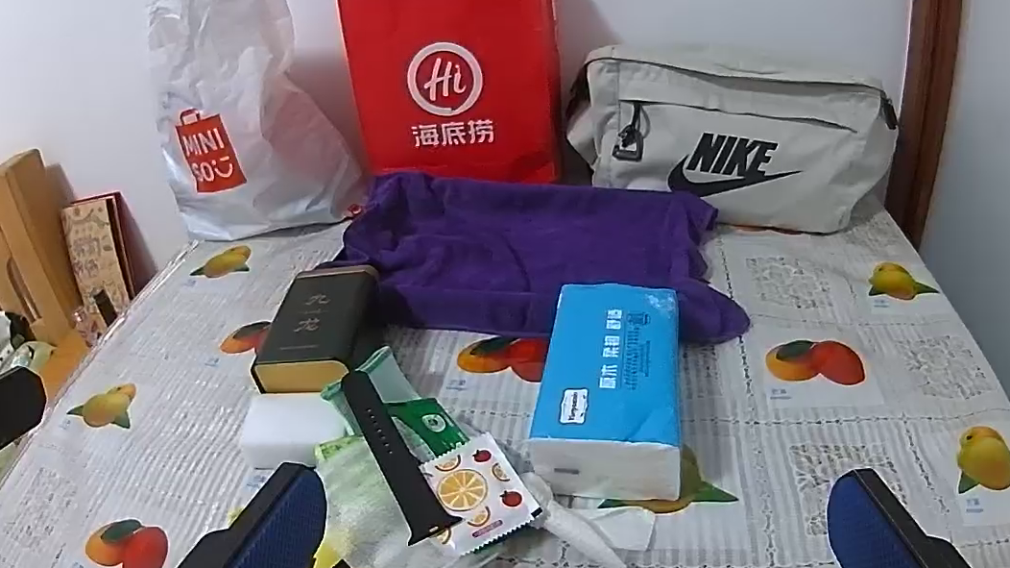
Up or down: where is the blue tissue pack in the image relative to the purple towel seen at 471,256? Answer: down
Would getting the purple towel seen at 471,256 to the blue tissue pack involve moving it closer to the camera or farther from the camera? Answer: closer
Would you say the blue tissue pack is wider than 0.046 meters? Answer: Yes
